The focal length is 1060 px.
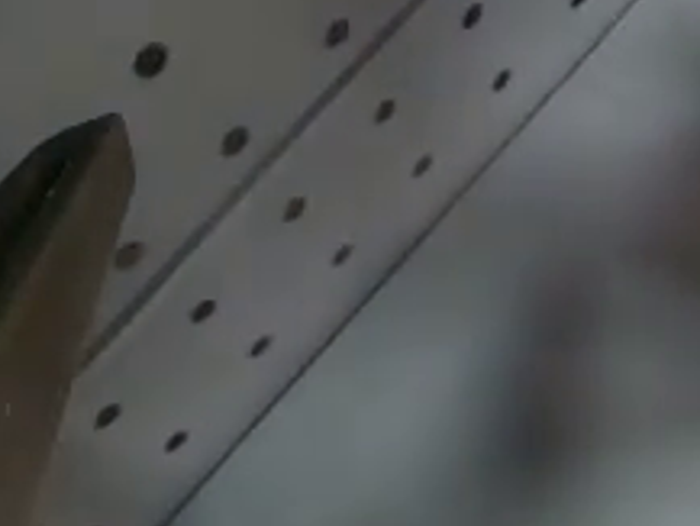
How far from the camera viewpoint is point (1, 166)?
0.159m

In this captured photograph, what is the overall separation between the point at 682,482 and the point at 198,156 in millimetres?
106

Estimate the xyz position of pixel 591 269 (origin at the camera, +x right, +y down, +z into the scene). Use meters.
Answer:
(0.051, 0.001, 0.218)

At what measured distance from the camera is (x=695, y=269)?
21.0cm

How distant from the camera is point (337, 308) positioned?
0.231 meters

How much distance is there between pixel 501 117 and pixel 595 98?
2.2cm

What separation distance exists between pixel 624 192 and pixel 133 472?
115 mm

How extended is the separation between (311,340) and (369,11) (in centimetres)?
7.5

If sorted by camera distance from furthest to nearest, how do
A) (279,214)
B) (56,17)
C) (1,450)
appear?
(279,214)
(56,17)
(1,450)

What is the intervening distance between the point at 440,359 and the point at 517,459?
2.7 cm

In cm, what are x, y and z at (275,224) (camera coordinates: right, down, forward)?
(-1.3, -0.8, 20.4)

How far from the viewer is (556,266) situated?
22.1 centimetres

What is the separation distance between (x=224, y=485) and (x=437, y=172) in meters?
0.079

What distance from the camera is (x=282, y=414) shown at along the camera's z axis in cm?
22.8

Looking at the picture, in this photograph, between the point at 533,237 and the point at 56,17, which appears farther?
the point at 533,237

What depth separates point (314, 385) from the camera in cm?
22.9

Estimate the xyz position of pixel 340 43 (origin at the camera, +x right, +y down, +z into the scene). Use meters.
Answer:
(-0.001, -0.039, 0.188)

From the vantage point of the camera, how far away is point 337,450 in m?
0.222

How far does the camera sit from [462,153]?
0.754 ft

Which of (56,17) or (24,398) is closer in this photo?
(24,398)

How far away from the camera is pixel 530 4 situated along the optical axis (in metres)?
0.215

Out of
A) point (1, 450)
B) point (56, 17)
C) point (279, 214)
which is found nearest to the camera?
point (1, 450)

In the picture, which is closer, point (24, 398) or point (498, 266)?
point (24, 398)
